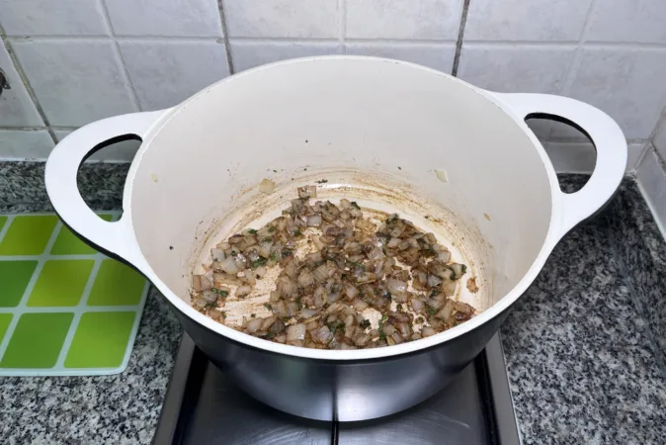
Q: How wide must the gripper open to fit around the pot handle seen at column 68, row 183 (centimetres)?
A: 5.5 cm
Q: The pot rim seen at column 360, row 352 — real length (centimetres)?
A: 21.5 cm
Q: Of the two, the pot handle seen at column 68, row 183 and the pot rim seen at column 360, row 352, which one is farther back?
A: the pot handle
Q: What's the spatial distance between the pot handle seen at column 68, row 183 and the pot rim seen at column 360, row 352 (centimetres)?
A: 19.8 cm
